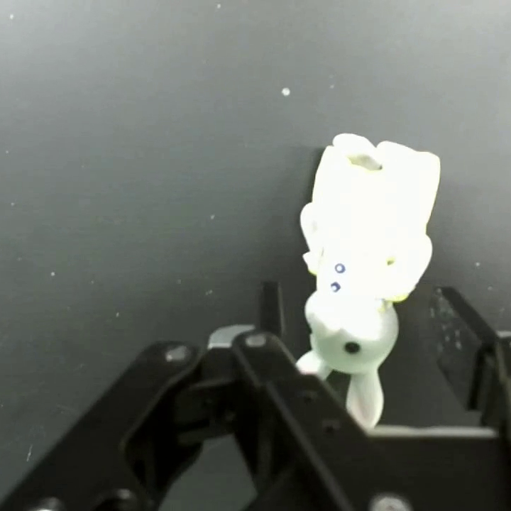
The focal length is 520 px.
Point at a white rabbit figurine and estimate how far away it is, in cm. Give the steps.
Location: (365, 215)
Endpoints: (305, 261), (409, 293)
Span in the image = sqrt((409 - 305)^2 + (293 - 261)^2) = 109 px
True span ≈ 3.8 cm
Distance from the camera = focal length * true span / span in the image = 520 * 3.8 / 109 = 18.1 cm
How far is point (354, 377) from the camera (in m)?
0.187
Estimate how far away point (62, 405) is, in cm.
21.8
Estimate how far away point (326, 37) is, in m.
0.183
